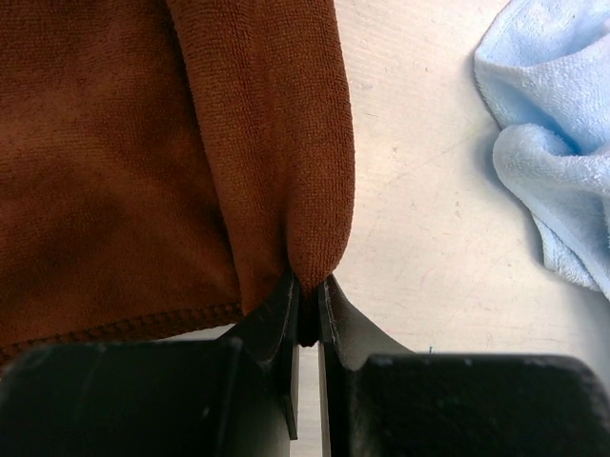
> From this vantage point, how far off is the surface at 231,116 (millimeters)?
About 130 mm.
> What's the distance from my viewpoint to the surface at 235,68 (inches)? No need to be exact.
About 5 in.
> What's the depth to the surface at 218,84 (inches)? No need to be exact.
About 5 in.
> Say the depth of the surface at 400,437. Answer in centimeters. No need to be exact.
About 3 cm.
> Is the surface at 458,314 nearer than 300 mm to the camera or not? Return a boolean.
True
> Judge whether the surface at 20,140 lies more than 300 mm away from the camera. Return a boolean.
False
